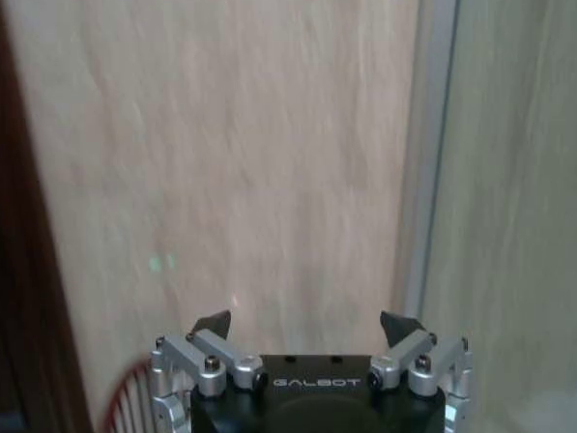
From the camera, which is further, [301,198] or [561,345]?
[561,345]

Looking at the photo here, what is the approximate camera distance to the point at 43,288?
41.5 cm

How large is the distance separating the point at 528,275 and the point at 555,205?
0.09 m

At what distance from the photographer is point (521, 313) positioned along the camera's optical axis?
0.49m

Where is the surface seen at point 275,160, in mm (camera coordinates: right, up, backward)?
(-15, 54, -409)

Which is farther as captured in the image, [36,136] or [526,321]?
[526,321]

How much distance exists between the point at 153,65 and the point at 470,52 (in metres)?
0.38

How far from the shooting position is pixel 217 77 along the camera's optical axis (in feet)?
1.24

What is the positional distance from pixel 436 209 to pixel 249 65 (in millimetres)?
277

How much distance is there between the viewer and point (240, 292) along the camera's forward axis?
455 millimetres

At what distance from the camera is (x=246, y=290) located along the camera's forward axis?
17.90 inches

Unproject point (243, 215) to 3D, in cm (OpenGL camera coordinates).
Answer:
(-6.0, 0.1, -42.4)

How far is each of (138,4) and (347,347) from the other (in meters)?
0.45

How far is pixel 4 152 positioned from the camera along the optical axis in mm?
364

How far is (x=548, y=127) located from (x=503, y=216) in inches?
4.05

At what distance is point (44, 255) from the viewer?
0.41 metres

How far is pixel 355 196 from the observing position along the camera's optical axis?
43.1 cm

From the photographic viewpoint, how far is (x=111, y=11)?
35.0 centimetres

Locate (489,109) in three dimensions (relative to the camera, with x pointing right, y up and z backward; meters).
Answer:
(0.257, 0.102, -0.395)

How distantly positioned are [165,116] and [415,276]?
0.36 meters

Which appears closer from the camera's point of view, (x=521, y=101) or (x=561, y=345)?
(x=521, y=101)
